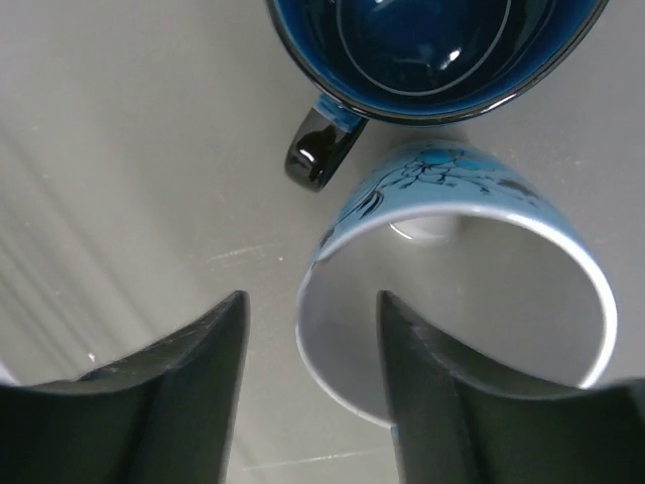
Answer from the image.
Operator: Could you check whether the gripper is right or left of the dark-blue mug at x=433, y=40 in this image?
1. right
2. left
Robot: 2. left
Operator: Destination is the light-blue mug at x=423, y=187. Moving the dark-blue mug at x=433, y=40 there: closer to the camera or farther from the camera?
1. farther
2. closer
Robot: 2. closer
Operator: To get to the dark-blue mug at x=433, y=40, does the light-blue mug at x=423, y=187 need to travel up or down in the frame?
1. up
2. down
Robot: 1. up
